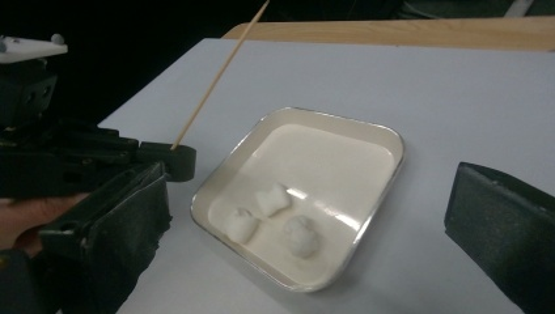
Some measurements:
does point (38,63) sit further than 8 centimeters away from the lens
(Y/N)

Y

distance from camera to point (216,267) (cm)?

I'd say 22.9 centimeters.

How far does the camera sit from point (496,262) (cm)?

Around 7.3 centimeters.

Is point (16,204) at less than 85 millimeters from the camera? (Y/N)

N

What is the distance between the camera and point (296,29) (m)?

Point (296,29) sits about 0.500 meters away.

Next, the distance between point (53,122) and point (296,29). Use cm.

Looks like 41.3 centimeters.

